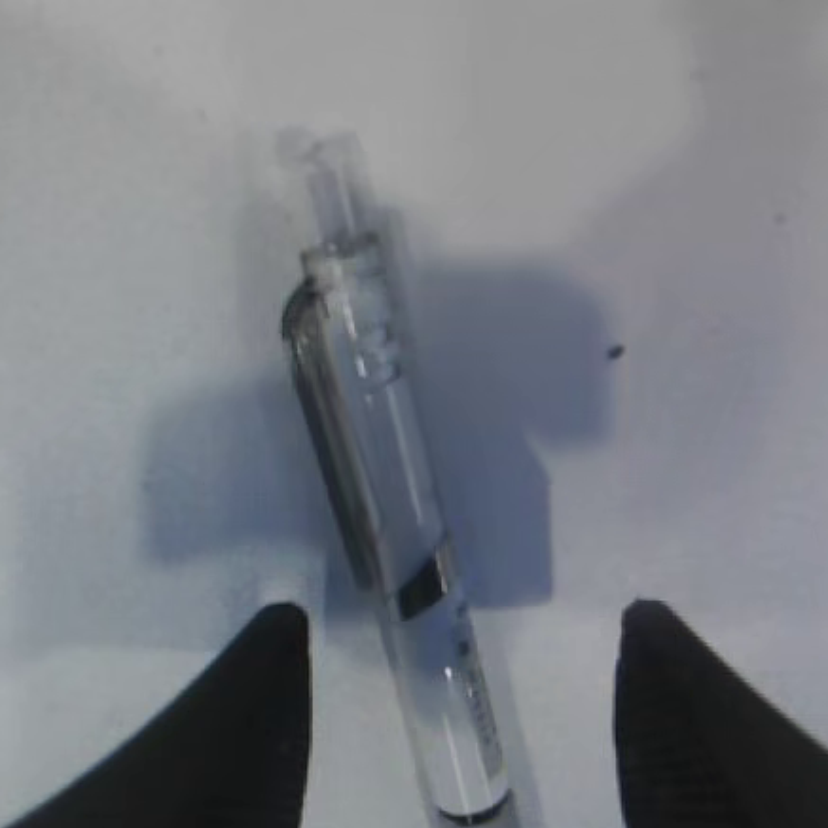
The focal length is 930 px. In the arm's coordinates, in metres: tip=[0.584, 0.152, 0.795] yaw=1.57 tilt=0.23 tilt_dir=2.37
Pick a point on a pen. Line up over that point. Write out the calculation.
Pen: pixel (393, 533)
Going straight down, the gripper lands at: (454, 637)
Error right in the picture ~ -0.008 m
Error up in the picture ~ 0.016 m
Picture right, in the arm's axes = (cos(yaw), sin(yaw)) = (cos(1.57), sin(1.57)) = (0.001, 1.000)
Picture up, in the arm's axes = (-sin(yaw), cos(yaw)) = (-1.000, 0.001)
Move = error right * picture right + error up * picture up = -0.008 * (0.001, 1.000) + 0.016 * (-1.000, 0.001) = (-0.016, -0.008) m
Goal = tip + move = (0.584, 0.152) + (-0.016, -0.008) = (0.568, 0.144) m
Distance to move = sqrt((-0.016)**2 + (-0.008)**2) = 0.018 m
Lined up already (within 0.02 m)? 0.018 < 0.02, so yes
